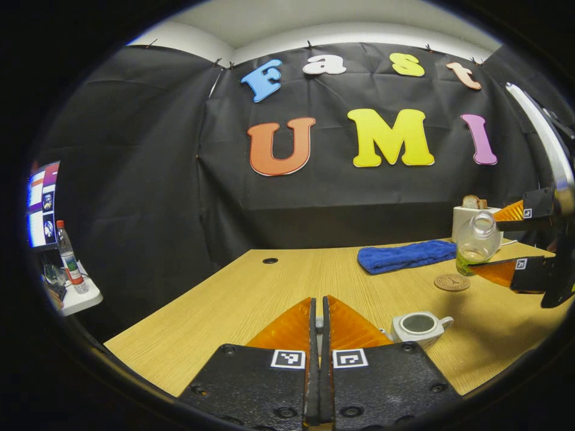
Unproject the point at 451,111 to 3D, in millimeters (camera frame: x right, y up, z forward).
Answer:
(671, 530, 465)

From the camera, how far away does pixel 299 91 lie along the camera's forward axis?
0.71m

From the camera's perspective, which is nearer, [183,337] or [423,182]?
[183,337]

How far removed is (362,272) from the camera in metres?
0.44

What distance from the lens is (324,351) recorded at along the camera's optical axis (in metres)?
0.07

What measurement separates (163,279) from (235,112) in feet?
2.96

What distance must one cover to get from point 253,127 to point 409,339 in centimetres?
92.5

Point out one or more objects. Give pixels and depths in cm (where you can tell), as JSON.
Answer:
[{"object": "blue towel", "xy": [406, 255], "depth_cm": 41.9}, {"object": "white teapot", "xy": [418, 327], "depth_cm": 14.0}, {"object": "uncapped water bottle", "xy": [476, 242]}, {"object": "monitor", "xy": [42, 203]}, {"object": "white toaster", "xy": [466, 214], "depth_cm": 41.1}, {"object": "round coaster", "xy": [452, 282], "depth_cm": 26.9}]

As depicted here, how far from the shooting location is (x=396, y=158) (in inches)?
23.32

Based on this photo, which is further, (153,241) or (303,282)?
(153,241)

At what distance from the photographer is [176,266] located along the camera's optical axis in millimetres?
682

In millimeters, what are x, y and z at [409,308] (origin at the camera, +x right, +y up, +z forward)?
(204, -185, 244)

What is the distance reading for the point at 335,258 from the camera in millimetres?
582

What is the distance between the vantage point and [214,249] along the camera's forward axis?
0.83 m

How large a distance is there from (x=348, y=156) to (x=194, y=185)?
2.216 feet

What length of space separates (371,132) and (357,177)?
217mm

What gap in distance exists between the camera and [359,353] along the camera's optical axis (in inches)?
2.31

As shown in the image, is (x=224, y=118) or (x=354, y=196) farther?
(x=224, y=118)
